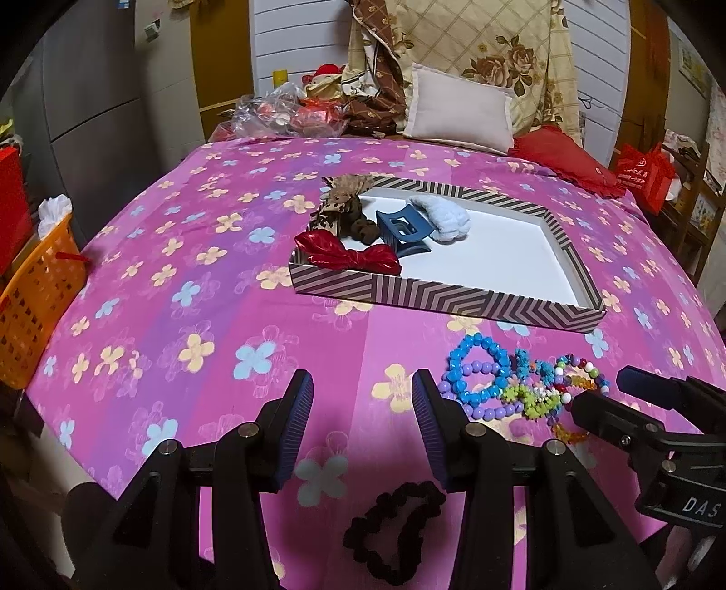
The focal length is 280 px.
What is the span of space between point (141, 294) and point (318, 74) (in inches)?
42.84

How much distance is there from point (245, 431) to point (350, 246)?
27.3 centimetres

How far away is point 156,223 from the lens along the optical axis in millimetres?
397

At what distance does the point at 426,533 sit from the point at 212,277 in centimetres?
32.3

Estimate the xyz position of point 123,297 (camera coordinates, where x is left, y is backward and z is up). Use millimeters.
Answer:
(322, -270, 11)

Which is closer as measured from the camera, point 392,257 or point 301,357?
point 301,357

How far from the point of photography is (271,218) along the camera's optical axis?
37.1 centimetres

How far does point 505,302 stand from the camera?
8.96 inches

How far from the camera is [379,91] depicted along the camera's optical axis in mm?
788

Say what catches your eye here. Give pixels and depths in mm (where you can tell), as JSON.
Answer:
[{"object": "striped shallow box", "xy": [436, 295], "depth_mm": 238}, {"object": "red bag", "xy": [645, 177]}, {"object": "black scrunchie", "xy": [390, 531], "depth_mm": 133}, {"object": "light blue scrunchie", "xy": [443, 218], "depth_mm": 316}, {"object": "red bow", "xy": [347, 256], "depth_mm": 264}, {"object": "orange basket", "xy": [32, 308]}]

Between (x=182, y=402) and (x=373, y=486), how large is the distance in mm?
166

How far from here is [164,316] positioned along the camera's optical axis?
0.251 metres

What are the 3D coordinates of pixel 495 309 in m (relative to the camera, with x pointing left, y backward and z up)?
(-0.121, -0.237, -0.004)

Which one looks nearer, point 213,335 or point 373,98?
point 213,335

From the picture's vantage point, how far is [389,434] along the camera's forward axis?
0.182m

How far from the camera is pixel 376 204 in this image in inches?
15.53

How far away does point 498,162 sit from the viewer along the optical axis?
54.2 centimetres

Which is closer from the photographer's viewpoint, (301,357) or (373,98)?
(301,357)
